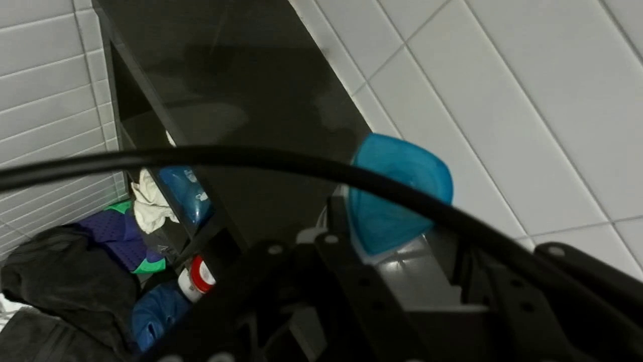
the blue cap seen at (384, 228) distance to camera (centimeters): 15.1
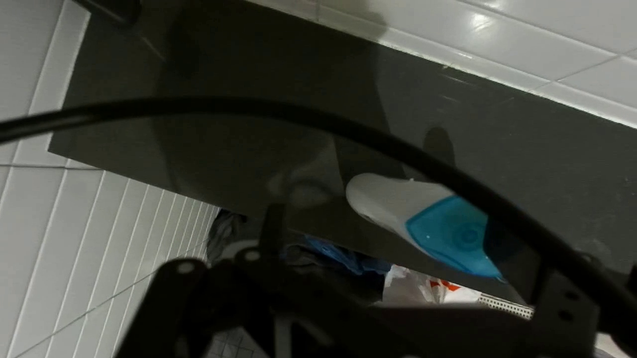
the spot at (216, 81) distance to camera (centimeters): 37.2
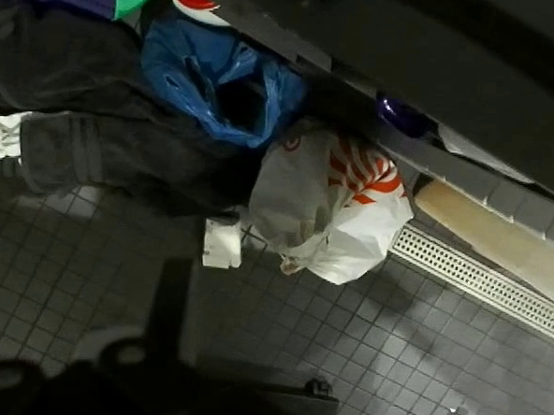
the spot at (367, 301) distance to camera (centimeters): 165.3
